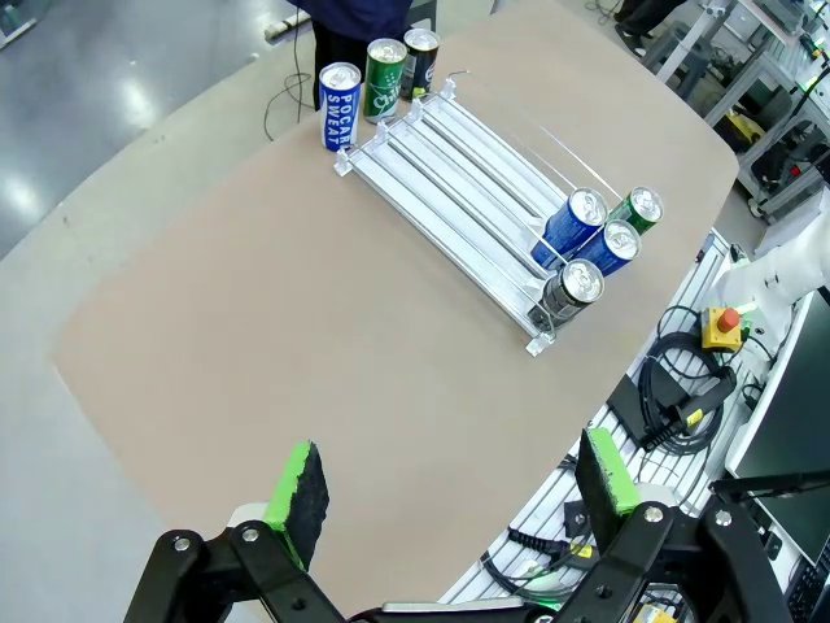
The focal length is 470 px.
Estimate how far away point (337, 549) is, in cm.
49.6
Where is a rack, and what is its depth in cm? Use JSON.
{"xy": [459, 182], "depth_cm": 65.6}
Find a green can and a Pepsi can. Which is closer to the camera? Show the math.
Green can: pixel (387, 52), depth ≈ 55.8 cm
Pepsi can: pixel (612, 247), depth ≈ 50.5 cm
Comparison: 50.5 < 55.8
Closer: Pepsi can
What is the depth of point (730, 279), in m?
0.834
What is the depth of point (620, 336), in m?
0.632
